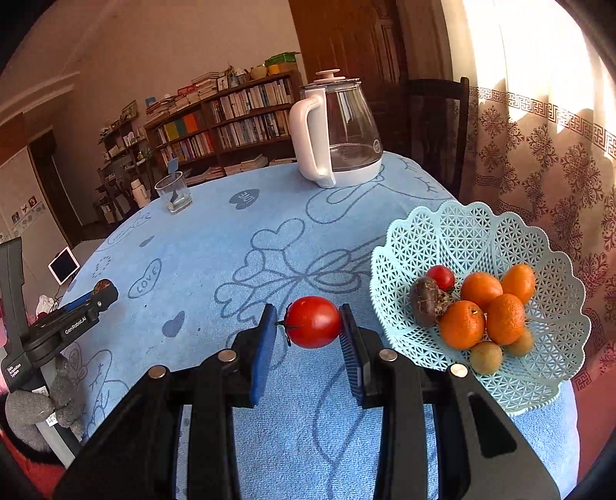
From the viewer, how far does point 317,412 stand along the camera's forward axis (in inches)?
5.66

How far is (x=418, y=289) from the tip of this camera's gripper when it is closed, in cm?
9.1

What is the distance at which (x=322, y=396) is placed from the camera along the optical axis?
153mm

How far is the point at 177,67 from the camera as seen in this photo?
4.853 ft

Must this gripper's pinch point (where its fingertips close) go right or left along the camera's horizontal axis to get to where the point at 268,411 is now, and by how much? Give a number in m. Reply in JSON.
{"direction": "left", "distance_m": 0.029}

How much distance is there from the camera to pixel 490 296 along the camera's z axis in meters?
0.145

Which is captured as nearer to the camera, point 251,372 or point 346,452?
point 251,372

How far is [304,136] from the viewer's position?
309 millimetres

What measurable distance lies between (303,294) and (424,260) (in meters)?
0.127

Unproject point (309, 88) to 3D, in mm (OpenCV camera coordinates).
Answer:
(7, -266, 318)

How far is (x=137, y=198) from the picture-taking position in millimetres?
1638

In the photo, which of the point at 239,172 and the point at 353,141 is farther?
the point at 239,172

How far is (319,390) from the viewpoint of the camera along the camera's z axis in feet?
0.517

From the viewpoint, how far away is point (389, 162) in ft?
1.446

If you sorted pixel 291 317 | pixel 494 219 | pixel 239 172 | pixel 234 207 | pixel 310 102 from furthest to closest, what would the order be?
pixel 239 172
pixel 234 207
pixel 310 102
pixel 494 219
pixel 291 317

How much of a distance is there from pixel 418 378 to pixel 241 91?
6.793 feet

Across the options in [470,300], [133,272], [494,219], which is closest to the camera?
[470,300]

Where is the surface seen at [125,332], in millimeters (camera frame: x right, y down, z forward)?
(-236, 106, 230)

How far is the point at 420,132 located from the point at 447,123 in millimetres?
169

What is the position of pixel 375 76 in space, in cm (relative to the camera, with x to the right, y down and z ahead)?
(54.8, -137.9, 141.8)

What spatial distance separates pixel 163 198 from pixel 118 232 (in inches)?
6.99

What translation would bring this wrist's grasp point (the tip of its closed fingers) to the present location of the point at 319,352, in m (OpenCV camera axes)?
(0.010, 0.047, 0.054)

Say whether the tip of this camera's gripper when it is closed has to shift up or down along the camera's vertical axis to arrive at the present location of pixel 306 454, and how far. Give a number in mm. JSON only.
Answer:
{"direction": "down", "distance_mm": 104}

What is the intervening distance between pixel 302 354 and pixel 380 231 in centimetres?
17.6

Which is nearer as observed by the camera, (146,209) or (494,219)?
(494,219)

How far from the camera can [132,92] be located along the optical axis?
1.684 m

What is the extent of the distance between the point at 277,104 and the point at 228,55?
68.7cm
